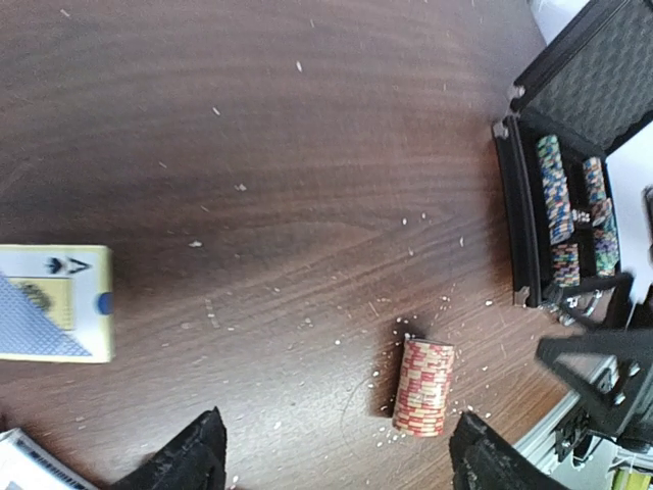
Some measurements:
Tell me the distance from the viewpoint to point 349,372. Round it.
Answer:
around 24 centimetres
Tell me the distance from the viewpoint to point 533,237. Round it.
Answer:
around 30 centimetres
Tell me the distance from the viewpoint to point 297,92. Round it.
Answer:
around 24 centimetres
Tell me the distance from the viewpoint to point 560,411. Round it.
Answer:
around 37 centimetres
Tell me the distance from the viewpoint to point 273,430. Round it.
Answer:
around 21 centimetres
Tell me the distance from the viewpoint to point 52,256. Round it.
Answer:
around 15 centimetres
